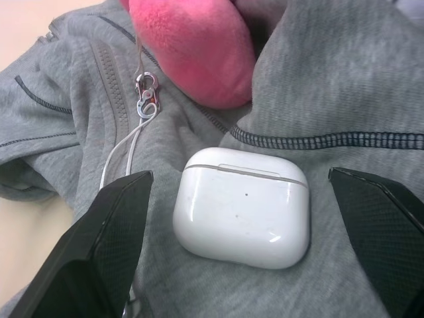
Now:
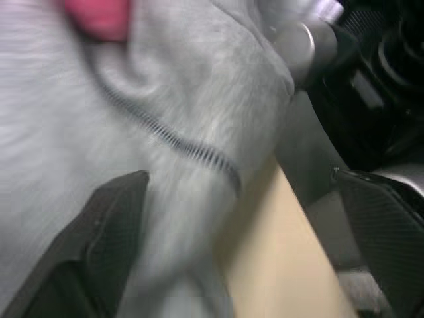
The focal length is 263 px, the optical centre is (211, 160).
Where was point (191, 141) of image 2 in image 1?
out of view
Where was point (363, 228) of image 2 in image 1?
on the gripper
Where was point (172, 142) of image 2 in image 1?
out of view
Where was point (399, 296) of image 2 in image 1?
on the gripper
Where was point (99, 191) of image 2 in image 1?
on the gripper
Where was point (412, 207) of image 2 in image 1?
on the gripper
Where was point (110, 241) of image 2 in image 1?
on the gripper
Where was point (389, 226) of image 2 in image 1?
on the gripper
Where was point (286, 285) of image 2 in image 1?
out of view
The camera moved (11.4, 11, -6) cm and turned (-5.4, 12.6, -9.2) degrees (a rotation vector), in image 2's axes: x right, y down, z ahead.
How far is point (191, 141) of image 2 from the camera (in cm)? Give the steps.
Match in image 1: out of view, so can't triangulate
Estimated depth ≈ 11.4 cm
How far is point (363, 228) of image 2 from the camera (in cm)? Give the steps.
Match in image 1: it moves with the camera, so can't triangulate
Estimated depth ≈ 8.3 cm
